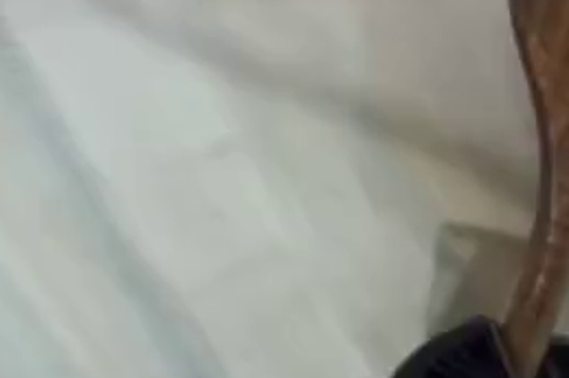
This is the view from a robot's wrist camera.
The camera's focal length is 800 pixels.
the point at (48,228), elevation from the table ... 0.00 m
